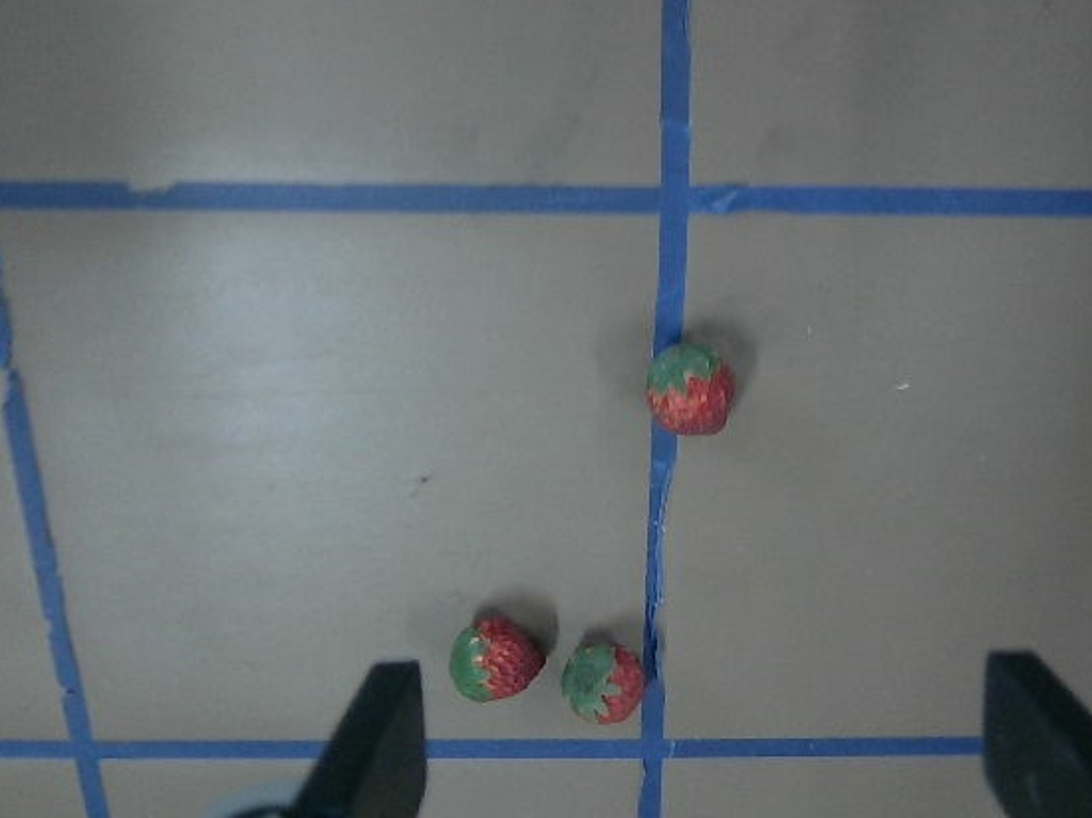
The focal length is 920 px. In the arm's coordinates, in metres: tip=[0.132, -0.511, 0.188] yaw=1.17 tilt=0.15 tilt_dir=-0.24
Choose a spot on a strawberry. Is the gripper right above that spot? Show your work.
Strawberry: pixel (689, 380)
Where the gripper would land: (654, 389)
Error right in the picture: about 0.012 m
Error up in the picture: about 0.004 m
Picture right, in the arm's axes = (cos(yaw), sin(yaw)) = (cos(1.17), sin(1.17)) = (0.390, 0.921)
Picture up, in the arm's axes = (-sin(yaw), cos(yaw)) = (-0.921, 0.390)
Move = error right * picture right + error up * picture up = 0.012 * (0.390, 0.921) + 0.004 * (-0.921, 0.390) = (0.001, 0.013) m
Target = tip + move = (0.132, -0.511) + (0.001, 0.013) = (0.133, -0.498) m
Length of the move = sqrt(0.001^2 + 0.013^2) = 0.013 m
Lined up (within 0.02 m)? 0.013 < 0.02, so yes
